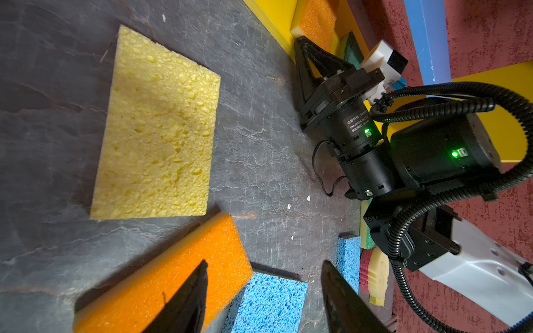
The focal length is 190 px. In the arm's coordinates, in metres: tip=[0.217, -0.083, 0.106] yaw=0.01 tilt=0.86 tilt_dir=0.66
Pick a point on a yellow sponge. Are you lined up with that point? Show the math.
Yellow sponge: pixel (158, 130)
Where the gripper would land, going straight down: (185, 227)
Error right in the picture ~ -0.026 m
Error up in the picture ~ 0.076 m
Picture right, in the arm's axes = (cos(yaw), sin(yaw)) = (cos(0.01), sin(0.01)) = (1.000, 0.010)
Picture up, in the arm's axes = (-sin(yaw), cos(yaw)) = (-0.010, 1.000)
Move = error right * picture right + error up * picture up = -0.026 * (1.000, 0.010) + 0.076 * (-0.010, 1.000) = (-0.027, 0.076) m
Goal = tip + move = (0.217, -0.083) + (-0.027, 0.076) = (0.190, -0.007) m
Length of the move = sqrt((-0.027)**2 + 0.076**2) = 0.081 m
Lined up (within 0.02 m)? 0.081 >= 0.02, so no
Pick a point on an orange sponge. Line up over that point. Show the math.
Orange sponge: pixel (178, 274)
Where the gripper would land, going straight down: (185, 227)
Error right in the picture ~ -0.012 m
Error up in the picture ~ -0.027 m
Picture right, in the arm's axes = (cos(yaw), sin(yaw)) = (cos(0.01), sin(0.01)) = (1.000, 0.010)
Picture up, in the arm's axes = (-sin(yaw), cos(yaw)) = (-0.010, 1.000)
Move = error right * picture right + error up * picture up = -0.012 * (1.000, 0.010) + (-0.027) * (-0.010, 1.000) = (-0.012, -0.027) m
Goal = tip + move = (0.217, -0.083) + (-0.012, -0.027) = (0.205, -0.110) m
Length of the move = sqrt((-0.012)**2 + (-0.027)**2) = 0.030 m
Already lined up (within 0.02 m)? 0.030 >= 0.02, so no
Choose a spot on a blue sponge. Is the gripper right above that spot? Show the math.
Blue sponge: pixel (268, 302)
Where the gripper would land, going straight down: (185, 227)
Error right in the picture ~ 0.090 m
Error up in the picture ~ -0.096 m
Picture right, in the arm's axes = (cos(yaw), sin(yaw)) = (cos(0.01), sin(0.01)) = (1.000, 0.010)
Picture up, in the arm's axes = (-sin(yaw), cos(yaw)) = (-0.010, 1.000)
Move = error right * picture right + error up * picture up = 0.090 * (1.000, 0.010) + (-0.096) * (-0.010, 1.000) = (0.091, -0.095) m
Goal = tip + move = (0.217, -0.083) + (0.091, -0.095) = (0.308, -0.178) m
Length of the move = sqrt(0.091**2 + (-0.095)**2) = 0.132 m
Lined up (within 0.02 m)? 0.132 >= 0.02, so no
